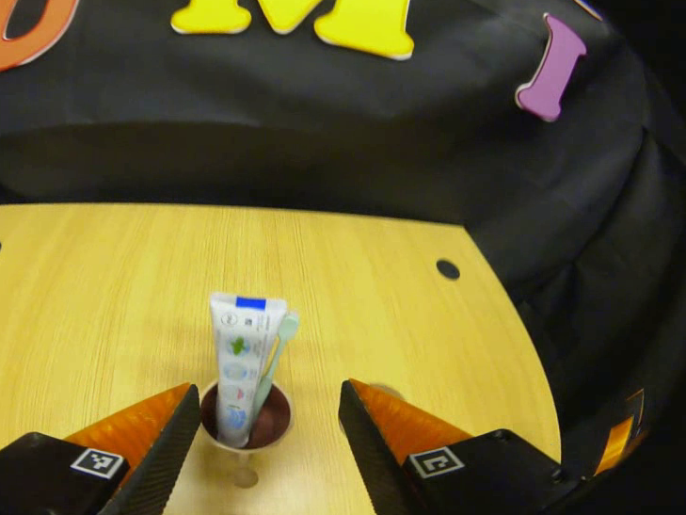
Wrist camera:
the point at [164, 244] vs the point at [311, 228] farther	The point at [311, 228]
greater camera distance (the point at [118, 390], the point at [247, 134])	The point at [247, 134]
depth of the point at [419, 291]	0.47 metres
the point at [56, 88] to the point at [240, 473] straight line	0.59 metres
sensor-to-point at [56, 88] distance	0.20 metres
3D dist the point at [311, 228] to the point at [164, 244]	0.24 metres
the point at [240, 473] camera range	0.20 metres
